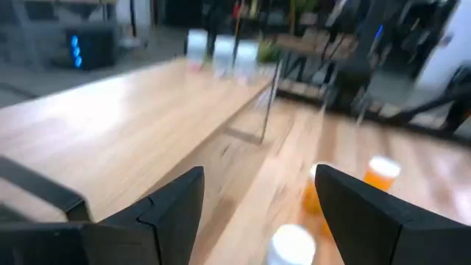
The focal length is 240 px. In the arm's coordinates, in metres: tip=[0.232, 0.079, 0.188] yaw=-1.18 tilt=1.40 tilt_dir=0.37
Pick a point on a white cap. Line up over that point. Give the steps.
White cap: pixel (291, 251)
Spot straight below the gripper: below the image
Error right in the image ≈ 0.053 m
Error up in the image ≈ 0.048 m
Image right, in the arm's axes = (cos(yaw), sin(yaw)) = (cos(-1.18), sin(-1.18)) = (0.381, -0.925)
Image up, in the arm's axes = (-sin(yaw), cos(yaw)) = (0.925, 0.381)
Move = error right × image right + error up × image up = 0.053 × (0.381, -0.925) + 0.048 × (0.925, 0.381) = (0.065, -0.031) m
New position = tip + move = (0.232, 0.079) + (0.065, -0.031) = (0.297, 0.048) m
Distance to move = √(0.065² + (-0.031)²) = 0.072 m
Lined up to begin with (within 0.02 m)? 0.072 ≥ 0.02, so no
